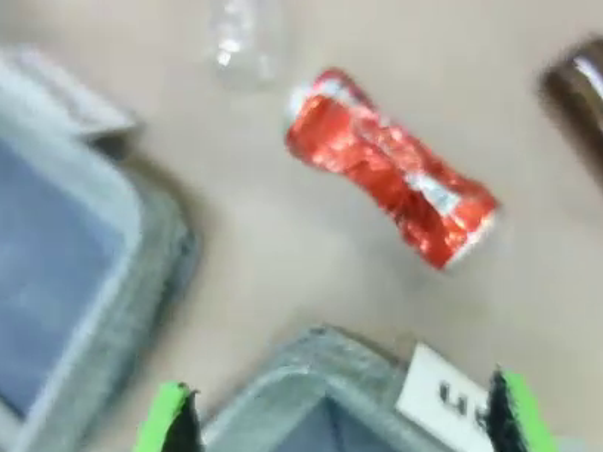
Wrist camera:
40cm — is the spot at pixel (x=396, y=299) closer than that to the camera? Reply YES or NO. YES
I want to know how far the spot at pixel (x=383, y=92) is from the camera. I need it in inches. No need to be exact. 13in
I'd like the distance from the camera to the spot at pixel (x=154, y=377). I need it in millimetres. 338mm
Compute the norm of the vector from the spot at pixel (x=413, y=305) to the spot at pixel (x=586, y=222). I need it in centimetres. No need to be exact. 12cm
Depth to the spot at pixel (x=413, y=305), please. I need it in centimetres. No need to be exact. 32cm
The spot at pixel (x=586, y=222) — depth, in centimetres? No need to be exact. 30cm
